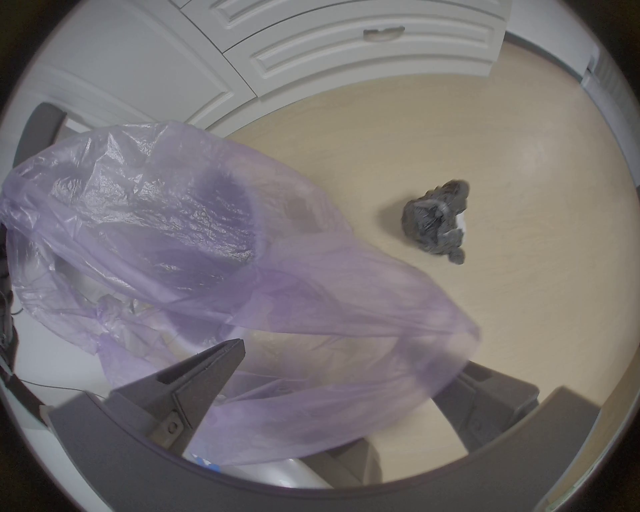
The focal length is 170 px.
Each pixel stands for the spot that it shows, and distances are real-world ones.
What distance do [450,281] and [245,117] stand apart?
2.514 ft

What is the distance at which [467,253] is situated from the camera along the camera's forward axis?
27.8 centimetres

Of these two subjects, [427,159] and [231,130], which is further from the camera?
[231,130]

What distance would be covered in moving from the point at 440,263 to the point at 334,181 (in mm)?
287

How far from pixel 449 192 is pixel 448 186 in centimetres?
1.5

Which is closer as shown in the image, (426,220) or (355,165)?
(426,220)

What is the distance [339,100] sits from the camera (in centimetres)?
40.4

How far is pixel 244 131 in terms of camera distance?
0.510 metres

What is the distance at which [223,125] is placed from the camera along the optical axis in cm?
48.2

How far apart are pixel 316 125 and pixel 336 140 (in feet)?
0.302

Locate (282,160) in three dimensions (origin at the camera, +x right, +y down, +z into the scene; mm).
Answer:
(-102, -267, 435)

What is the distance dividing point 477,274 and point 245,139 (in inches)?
29.87

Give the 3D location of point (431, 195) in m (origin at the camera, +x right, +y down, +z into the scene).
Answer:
(0.141, -0.078, 0.190)

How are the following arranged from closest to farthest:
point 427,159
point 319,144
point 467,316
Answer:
point 467,316 < point 427,159 < point 319,144

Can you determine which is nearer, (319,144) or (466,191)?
(466,191)

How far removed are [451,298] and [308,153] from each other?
0.471 metres

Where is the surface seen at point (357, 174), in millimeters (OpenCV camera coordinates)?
(84, -186, 365)

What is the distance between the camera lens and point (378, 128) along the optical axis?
0.359 m

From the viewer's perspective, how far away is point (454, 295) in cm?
28.1

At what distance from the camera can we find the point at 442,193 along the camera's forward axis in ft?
0.632

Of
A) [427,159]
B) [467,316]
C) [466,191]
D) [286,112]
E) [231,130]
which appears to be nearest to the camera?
[466,191]

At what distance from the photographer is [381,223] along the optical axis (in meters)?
0.339

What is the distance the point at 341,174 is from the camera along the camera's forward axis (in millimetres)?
376
